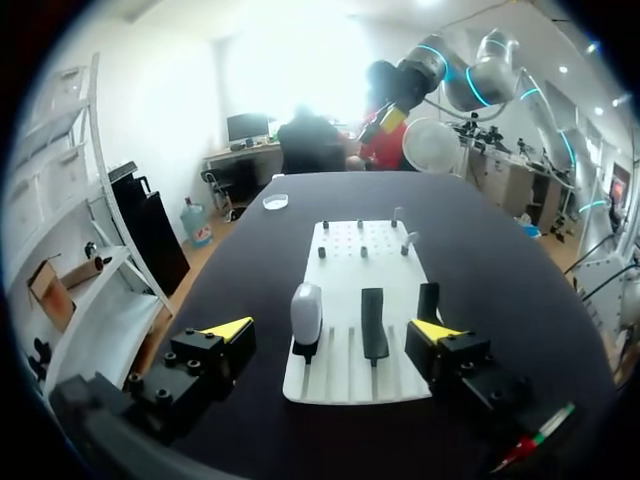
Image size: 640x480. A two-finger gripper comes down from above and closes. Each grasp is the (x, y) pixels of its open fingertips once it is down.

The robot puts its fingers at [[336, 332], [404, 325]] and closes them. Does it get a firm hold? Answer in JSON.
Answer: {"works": true}

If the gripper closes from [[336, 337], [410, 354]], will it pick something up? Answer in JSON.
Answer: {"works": true}

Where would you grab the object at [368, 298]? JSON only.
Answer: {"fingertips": [[349, 334], [393, 332]]}

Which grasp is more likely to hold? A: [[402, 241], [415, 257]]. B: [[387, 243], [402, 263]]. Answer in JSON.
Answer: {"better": "A", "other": "misses"}

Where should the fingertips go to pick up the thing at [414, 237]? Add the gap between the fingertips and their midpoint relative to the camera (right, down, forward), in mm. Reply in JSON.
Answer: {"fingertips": [[395, 257], [420, 240]], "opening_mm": 65, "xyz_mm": [116, 6, 291]}

